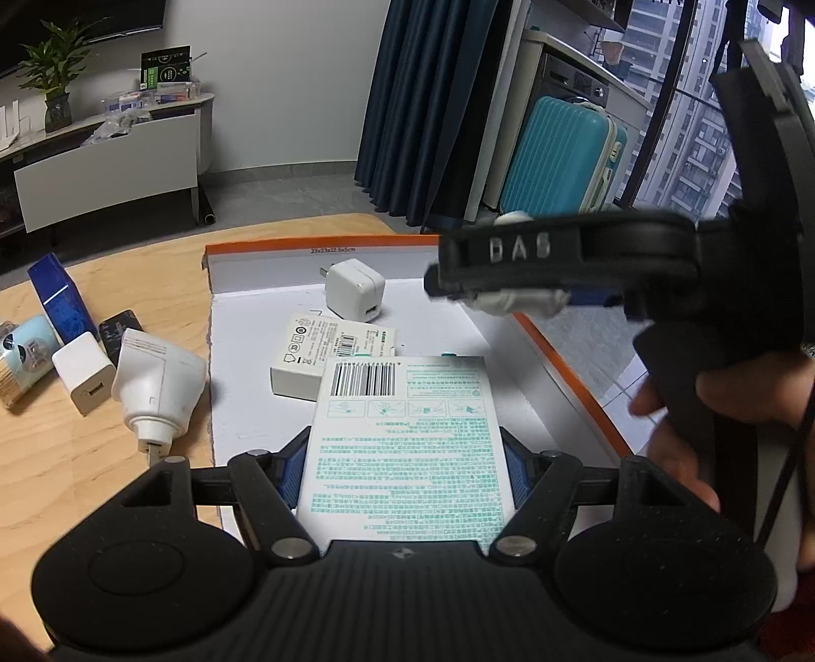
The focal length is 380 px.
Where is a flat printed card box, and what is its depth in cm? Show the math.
Pixel: (404, 443)
Endpoints: (306, 454), (504, 451)
Size in the image = √((504 − 306)² + (454 − 451)²) = 198 px
Real size ≈ 6.4 cm
Distance from the camera = focal length × real size ÷ size in the image = 380 × 6.4 ÷ 198 = 12.3 cm
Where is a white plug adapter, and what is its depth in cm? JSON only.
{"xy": [157, 386], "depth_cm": 17.5}
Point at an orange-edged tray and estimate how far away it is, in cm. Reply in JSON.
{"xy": [518, 361], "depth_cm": 28.6}
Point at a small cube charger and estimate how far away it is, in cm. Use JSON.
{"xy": [355, 297], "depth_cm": 28.1}
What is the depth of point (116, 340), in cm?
21.5
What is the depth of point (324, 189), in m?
1.522
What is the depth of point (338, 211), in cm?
137.5
